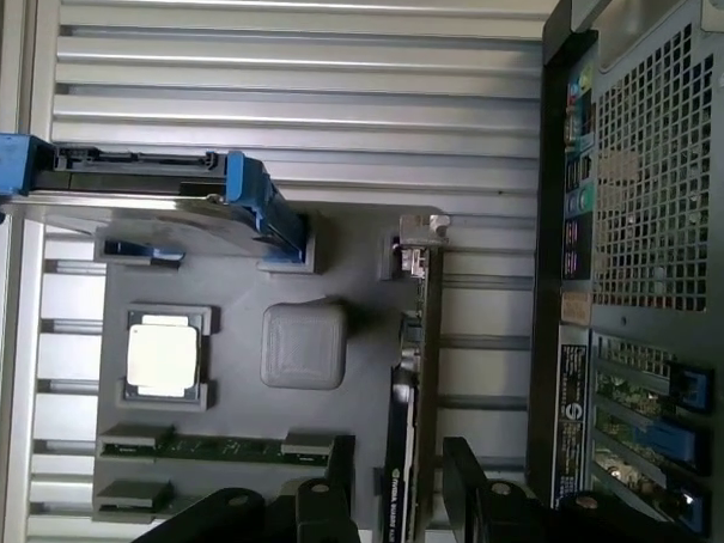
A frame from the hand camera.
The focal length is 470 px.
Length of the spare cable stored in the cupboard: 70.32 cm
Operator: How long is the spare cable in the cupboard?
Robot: 70.32 cm
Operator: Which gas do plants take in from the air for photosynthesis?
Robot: Carbon dioxide
Operator: What's the camera's distance to the square processor chip at column 165, row 353 (mm)? Format: JSON
Robot: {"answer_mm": 285}
Operator: Report the depth value at the gpu at column 420, row 364. I need it in mm. Format: JSON
Robot: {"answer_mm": 223}
Operator: Find the distance between the square processor chip at column 165, row 353 and the surface at column 640, row 366. I need it in mm. Format: JSON
Robot: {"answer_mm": 256}
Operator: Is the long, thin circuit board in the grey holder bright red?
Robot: No, the long, thin circuit board is green.
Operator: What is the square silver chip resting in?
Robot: A grey holder
Operator: Depth reading at the memory stick at column 223, row 447 (mm)? Format: JSON
Robot: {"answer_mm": 285}
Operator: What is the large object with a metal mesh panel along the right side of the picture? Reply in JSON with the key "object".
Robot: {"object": "computer case"}
